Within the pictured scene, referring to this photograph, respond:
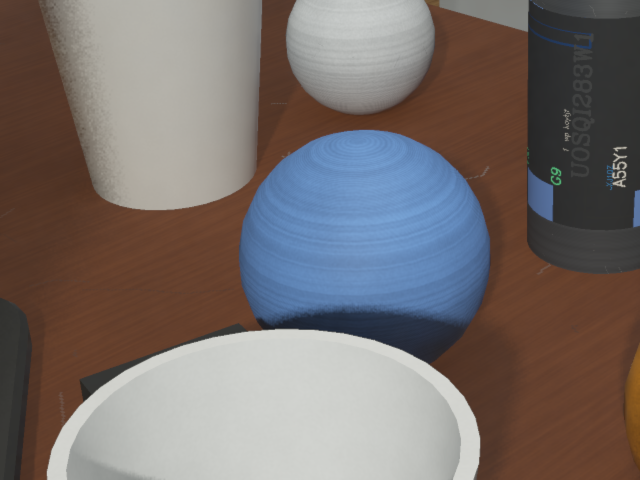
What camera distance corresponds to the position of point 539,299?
1.338ft

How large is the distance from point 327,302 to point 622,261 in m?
0.118

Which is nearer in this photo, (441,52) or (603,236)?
(603,236)

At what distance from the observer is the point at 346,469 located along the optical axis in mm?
256

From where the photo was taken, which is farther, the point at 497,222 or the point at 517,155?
the point at 517,155

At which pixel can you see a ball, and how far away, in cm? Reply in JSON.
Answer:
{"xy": [367, 244], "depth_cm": 33.6}

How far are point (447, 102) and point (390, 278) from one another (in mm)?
217

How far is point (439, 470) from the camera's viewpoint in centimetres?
23.5

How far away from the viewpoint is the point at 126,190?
1.555ft

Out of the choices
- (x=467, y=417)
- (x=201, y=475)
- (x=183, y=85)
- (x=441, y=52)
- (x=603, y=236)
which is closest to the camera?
(x=467, y=417)

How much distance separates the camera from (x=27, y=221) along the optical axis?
474 millimetres

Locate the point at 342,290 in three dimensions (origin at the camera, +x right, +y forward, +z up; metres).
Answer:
(0.005, 0.338, -0.012)

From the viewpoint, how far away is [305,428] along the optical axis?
0.839 feet

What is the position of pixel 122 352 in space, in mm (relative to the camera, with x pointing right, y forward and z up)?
(-57, 397, -32)

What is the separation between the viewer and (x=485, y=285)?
36.0 cm

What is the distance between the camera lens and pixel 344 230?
337mm

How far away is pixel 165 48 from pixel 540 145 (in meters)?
0.123
